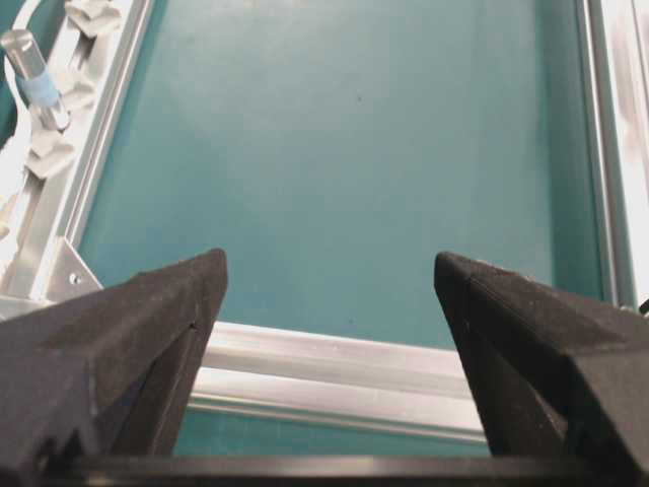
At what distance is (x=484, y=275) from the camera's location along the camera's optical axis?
0.437 feet

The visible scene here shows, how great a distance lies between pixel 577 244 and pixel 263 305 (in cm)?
15.3

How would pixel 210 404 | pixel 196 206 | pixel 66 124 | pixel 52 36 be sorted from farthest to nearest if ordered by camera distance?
1. pixel 52 36
2. pixel 196 206
3. pixel 66 124
4. pixel 210 404

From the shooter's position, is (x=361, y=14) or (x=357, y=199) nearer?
(x=357, y=199)

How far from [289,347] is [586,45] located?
0.776ft

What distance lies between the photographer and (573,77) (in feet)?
1.163

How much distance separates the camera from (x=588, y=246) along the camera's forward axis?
30.8 centimetres

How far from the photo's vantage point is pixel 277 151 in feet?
1.062

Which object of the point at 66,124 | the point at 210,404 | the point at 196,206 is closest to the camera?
the point at 210,404

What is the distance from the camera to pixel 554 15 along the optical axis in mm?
375

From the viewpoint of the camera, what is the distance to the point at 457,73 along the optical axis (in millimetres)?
352

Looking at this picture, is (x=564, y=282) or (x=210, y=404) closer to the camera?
(x=210, y=404)

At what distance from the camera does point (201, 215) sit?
12.00 inches

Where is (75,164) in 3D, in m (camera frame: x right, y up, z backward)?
(-0.102, 0.032, -0.277)

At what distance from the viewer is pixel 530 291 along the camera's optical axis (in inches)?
4.76

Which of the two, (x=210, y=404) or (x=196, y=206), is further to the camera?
(x=196, y=206)

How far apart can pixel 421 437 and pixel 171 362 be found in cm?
16.2

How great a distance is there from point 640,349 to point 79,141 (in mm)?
249

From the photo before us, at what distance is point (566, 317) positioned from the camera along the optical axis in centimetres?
10.5

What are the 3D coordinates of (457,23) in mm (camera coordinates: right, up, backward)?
(83, 123, -369)

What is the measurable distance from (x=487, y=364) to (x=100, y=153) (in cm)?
22.4

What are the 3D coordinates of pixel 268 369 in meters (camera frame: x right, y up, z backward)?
(-0.018, -0.051, -0.254)

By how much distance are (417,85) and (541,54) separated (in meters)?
0.076
